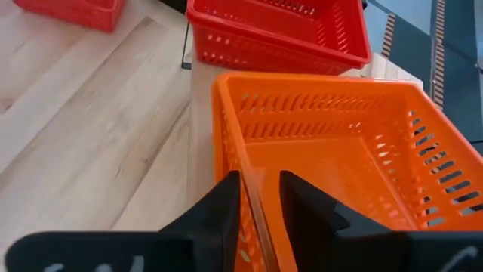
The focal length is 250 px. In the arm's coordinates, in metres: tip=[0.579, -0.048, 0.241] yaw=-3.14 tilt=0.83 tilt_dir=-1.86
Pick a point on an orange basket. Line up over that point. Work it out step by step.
Orange basket: at (340, 158)
Going straight down, the gripper lands at: (194, 224)
Offset right in the image ~ 0.101 m
Offset up in the image ~ 0.043 m
Image right, in the arm's axes = (cos(yaw), sin(yaw)) = (cos(-3.14), sin(-3.14)) = (-1.000, -0.002)
Image up, in the arm's axes = (-sin(yaw), cos(yaw)) = (0.002, -1.000)
Move = offset right * image right + offset up * image up = 0.101 * (-1.000, -0.002) + 0.043 * (0.002, -1.000) = (-0.101, -0.043) m
Target = tip + move = (0.579, -0.048) + (-0.101, -0.043) = (0.478, -0.091) m
Distance to move = sqrt((-0.101)**2 + (-0.043)**2) = 0.110 m
Lined up before moving (within 0.02 m)? 0.110 >= 0.02, so no
